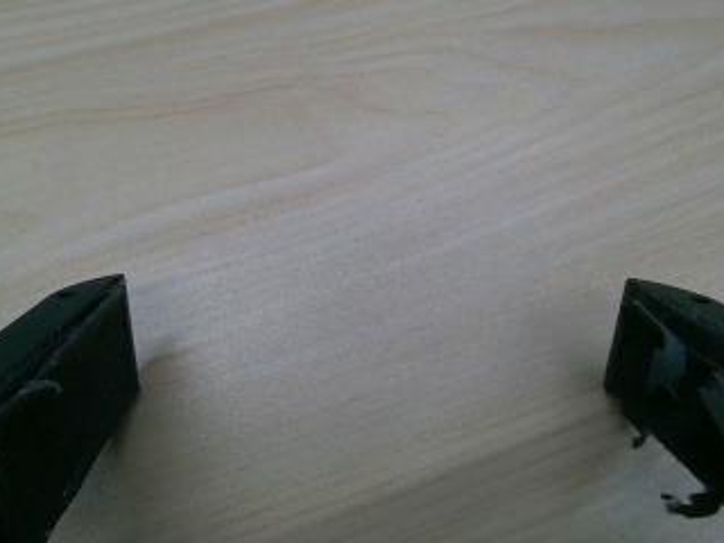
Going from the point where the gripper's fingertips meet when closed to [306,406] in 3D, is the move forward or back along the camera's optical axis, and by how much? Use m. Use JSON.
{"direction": "back", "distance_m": 0.019}

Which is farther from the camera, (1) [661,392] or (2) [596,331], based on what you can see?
(2) [596,331]

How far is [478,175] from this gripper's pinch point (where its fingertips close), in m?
0.040

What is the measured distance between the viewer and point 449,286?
4.22 inches

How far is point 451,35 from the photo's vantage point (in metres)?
0.142

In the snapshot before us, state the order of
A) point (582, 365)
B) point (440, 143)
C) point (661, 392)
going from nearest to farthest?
point (661, 392), point (582, 365), point (440, 143)

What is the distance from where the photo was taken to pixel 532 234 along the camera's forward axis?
11.4cm

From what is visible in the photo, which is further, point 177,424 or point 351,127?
point 351,127

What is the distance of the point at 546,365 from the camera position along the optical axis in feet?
0.332

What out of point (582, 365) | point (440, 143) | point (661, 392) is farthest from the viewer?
point (440, 143)

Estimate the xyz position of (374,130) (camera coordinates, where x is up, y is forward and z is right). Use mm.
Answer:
(36, 125, 3)

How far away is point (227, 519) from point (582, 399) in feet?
0.232

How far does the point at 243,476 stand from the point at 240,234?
0.051 meters

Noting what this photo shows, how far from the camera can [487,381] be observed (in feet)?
0.325

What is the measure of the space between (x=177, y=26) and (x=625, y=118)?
4.96 inches

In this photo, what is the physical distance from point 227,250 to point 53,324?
46mm

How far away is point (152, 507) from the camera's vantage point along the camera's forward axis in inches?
3.32

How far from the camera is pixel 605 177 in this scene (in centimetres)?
12.3

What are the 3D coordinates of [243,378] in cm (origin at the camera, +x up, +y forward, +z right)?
(-2.1, 9.5, -2.4)

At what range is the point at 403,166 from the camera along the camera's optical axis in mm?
120

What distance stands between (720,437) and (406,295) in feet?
0.183

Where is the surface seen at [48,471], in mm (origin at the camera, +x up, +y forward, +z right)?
(-26, 61, -41)

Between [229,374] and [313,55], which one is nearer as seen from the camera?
[229,374]

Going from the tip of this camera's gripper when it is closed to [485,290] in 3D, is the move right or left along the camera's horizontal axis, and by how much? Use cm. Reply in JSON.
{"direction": "right", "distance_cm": 2.5}

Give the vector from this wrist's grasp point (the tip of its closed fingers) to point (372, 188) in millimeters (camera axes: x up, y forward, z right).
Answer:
(26, 4, 1)

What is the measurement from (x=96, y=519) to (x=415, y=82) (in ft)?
0.406

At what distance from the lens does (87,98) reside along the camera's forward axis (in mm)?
124
